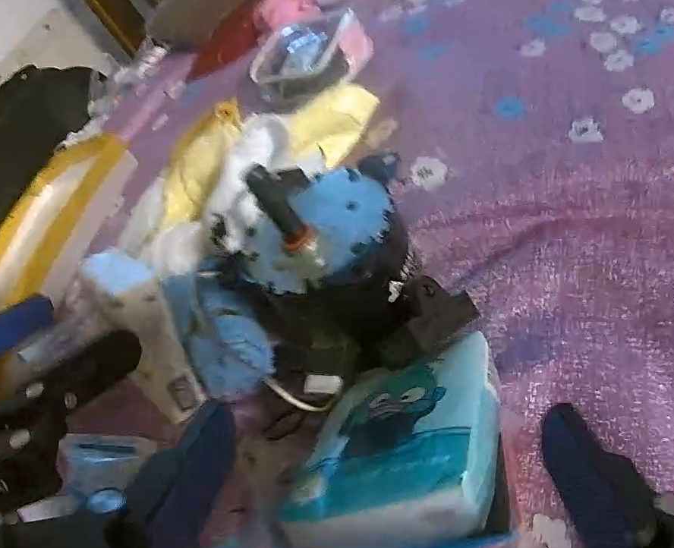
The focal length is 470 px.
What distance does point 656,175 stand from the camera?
16.3cm

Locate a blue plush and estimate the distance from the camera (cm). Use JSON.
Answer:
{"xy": [319, 227], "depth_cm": 15.9}

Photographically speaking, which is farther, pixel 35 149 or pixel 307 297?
pixel 35 149

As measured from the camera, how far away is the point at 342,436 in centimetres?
12.8

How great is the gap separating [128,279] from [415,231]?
0.127 metres

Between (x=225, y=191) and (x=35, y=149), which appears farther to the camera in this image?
(x=35, y=149)

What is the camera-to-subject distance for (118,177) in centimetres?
40.0

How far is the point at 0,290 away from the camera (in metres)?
0.413

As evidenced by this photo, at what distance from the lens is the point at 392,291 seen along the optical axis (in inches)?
6.20

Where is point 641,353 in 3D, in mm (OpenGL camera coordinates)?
(102, -27, -132)

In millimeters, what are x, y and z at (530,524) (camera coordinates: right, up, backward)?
(59, -79, -121)

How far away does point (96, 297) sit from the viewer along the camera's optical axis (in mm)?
180

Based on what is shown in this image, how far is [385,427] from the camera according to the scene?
0.121m

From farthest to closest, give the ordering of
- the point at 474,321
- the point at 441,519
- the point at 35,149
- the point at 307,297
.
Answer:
the point at 35,149 > the point at 474,321 > the point at 307,297 > the point at 441,519

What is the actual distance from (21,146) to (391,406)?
1.469 m

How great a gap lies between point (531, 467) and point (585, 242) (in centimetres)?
8.9

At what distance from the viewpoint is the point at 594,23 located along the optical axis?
239mm

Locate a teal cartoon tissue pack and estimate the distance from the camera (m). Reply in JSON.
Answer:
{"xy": [401, 455], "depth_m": 0.107}

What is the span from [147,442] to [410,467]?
166 mm
